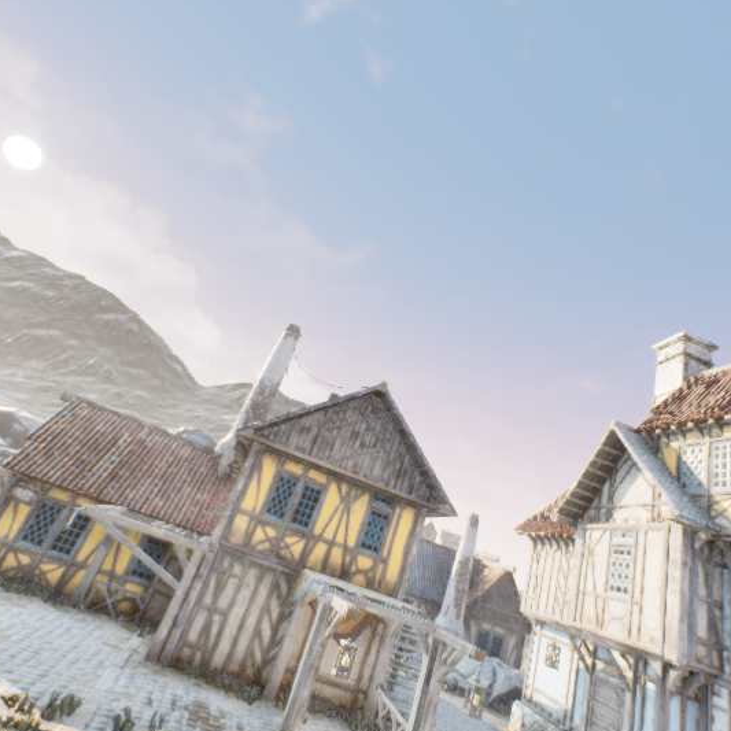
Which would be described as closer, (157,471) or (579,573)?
(579,573)

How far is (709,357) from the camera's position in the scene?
1570 cm

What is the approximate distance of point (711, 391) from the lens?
1289 cm

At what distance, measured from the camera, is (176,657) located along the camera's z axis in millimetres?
11204

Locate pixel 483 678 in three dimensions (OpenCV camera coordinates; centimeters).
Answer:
(541, 1430, 1969)

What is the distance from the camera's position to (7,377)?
242 feet

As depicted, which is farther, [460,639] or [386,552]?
[386,552]

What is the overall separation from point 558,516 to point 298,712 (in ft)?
32.9

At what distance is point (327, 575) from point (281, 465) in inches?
132

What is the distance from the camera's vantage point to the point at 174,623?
11.6 meters

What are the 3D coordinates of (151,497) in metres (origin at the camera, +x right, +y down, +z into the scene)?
(-7.14, 4.46, 14.97)

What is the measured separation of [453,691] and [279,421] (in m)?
15.3

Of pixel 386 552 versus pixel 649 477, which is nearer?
pixel 649 477

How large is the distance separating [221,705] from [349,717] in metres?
3.60

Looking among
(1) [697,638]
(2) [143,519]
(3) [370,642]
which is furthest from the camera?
(2) [143,519]

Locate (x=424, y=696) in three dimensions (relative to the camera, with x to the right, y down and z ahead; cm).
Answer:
(132, 734, 961)

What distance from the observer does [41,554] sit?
13579 millimetres

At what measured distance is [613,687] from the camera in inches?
427

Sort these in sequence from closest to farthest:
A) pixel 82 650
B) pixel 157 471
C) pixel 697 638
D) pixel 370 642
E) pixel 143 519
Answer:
pixel 697 638
pixel 82 650
pixel 370 642
pixel 143 519
pixel 157 471

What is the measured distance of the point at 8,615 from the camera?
11003 millimetres

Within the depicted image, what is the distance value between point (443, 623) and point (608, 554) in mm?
13487

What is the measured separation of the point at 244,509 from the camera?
1266 cm

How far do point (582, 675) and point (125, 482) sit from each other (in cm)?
1526
